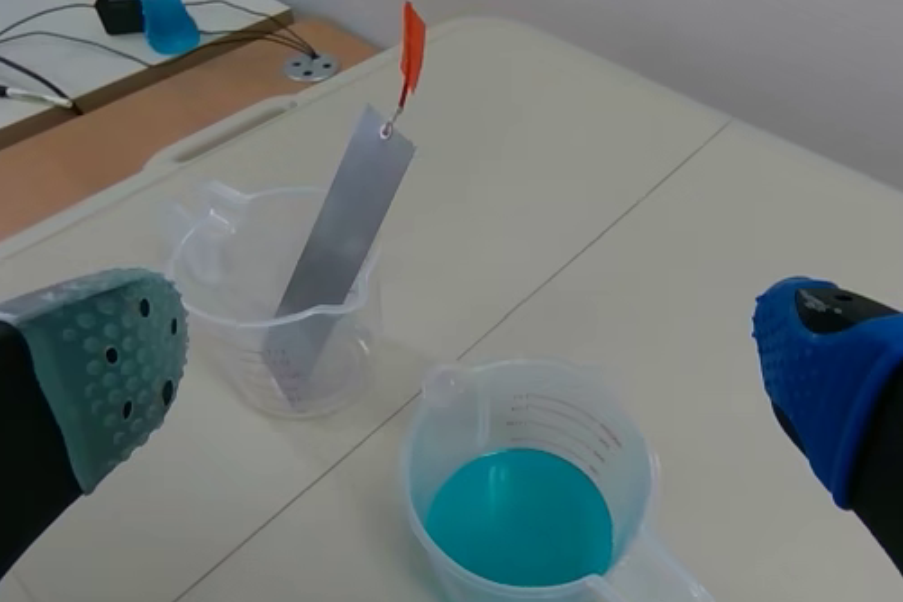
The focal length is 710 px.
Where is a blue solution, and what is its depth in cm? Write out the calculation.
Location: (170, 27)
Edges: (145, 29), (185, 9)
Apparent size = √((185 − 145)² + (29 − 9)²) = 45 px
Real size ≈ 6.2 cm
Distance = focal length × real size / apparent size = 710 × 6.2 / 45 = 97.8 cm
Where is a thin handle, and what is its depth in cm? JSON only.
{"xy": [651, 586], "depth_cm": 30.7}
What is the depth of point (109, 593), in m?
0.296
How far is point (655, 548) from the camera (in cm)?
30.4
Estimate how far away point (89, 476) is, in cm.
9.1
